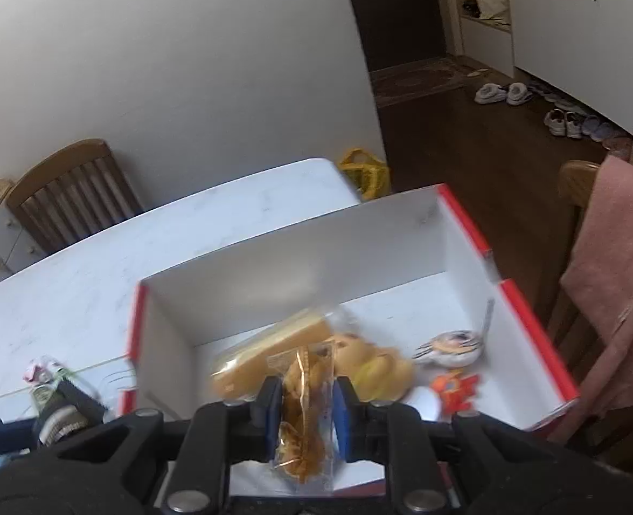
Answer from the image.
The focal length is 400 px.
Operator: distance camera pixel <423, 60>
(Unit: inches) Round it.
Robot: It's about 107 inches away.
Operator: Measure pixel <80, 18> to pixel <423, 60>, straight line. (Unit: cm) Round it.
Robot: approx 251 centimeters
